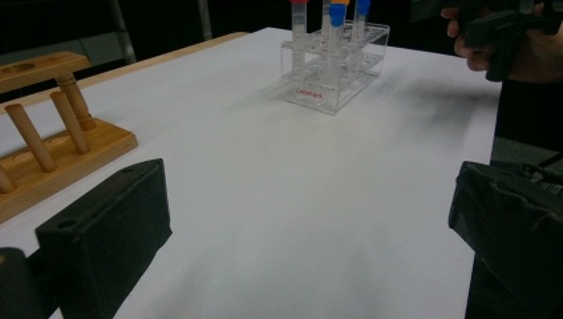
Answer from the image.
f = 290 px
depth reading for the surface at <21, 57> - 1319 mm
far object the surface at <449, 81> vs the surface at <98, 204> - the surface at <449, 81>
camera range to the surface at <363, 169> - 264 mm
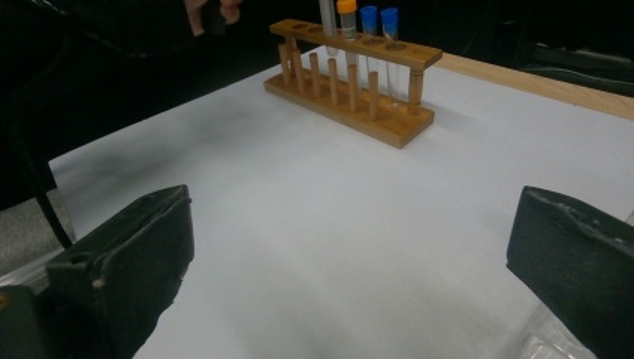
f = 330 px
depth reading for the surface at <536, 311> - 210 mm
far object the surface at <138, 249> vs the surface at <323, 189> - the surface at <323, 189>
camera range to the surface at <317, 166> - 342 mm
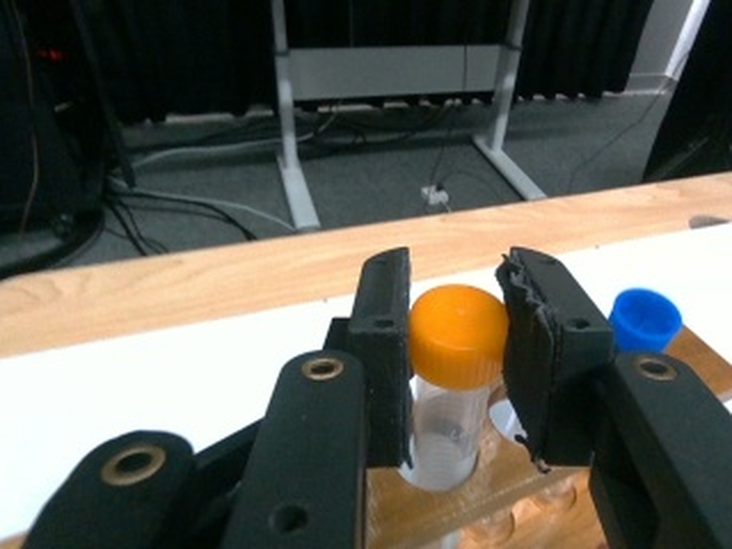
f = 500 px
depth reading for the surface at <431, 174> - 1666 mm
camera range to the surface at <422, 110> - 2104 mm
